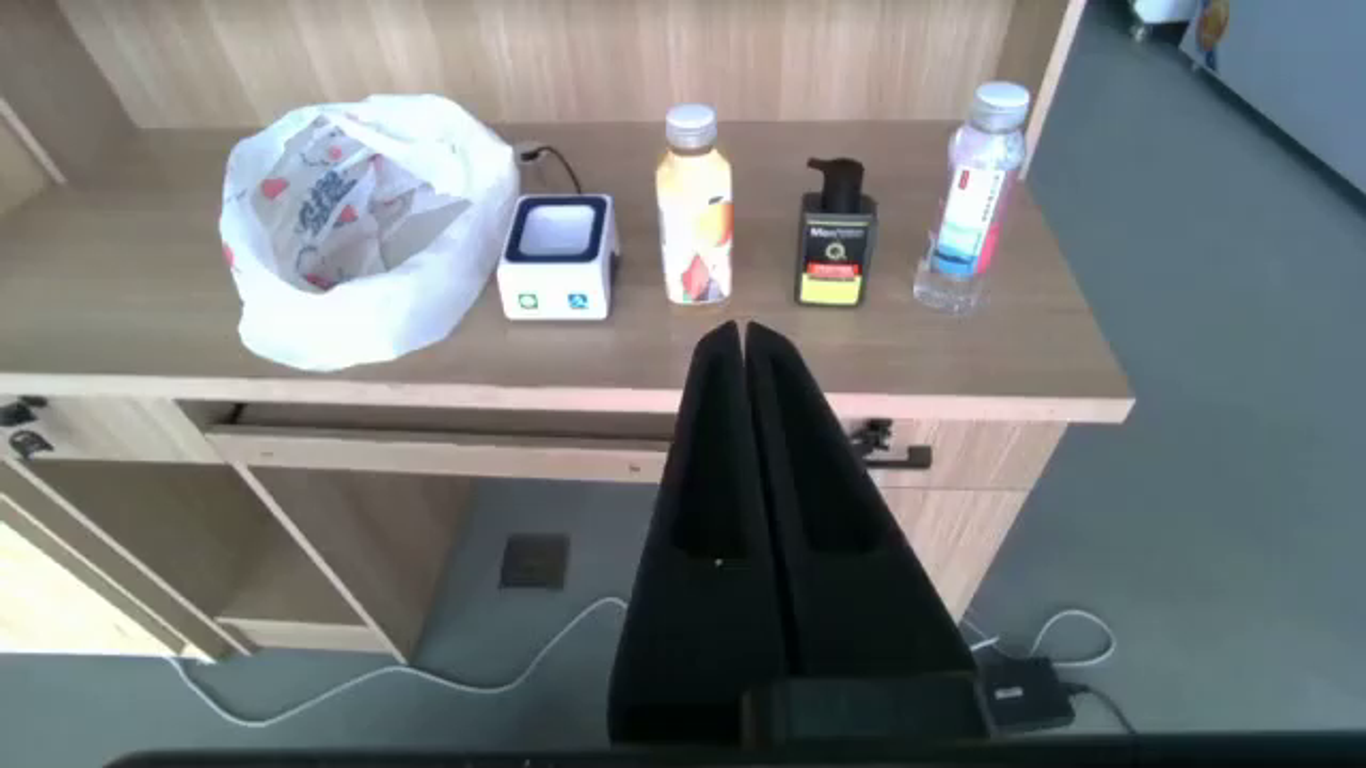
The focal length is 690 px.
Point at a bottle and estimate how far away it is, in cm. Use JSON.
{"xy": [989, 139], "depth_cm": 50.8}
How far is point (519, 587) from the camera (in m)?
1.206
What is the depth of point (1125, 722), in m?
1.166
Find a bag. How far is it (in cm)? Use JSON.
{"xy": [372, 182], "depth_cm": 74.7}
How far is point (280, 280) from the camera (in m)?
0.561
